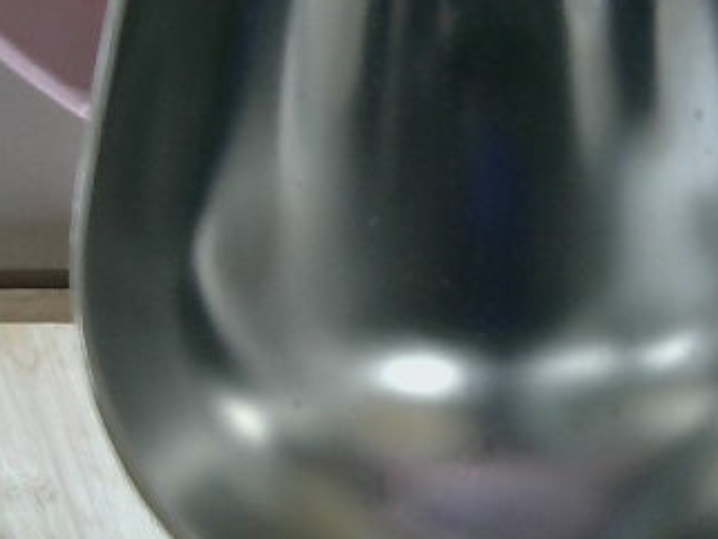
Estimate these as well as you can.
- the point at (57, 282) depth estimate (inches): 12.1
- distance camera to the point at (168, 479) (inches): 5.4
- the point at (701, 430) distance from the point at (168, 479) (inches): 2.8
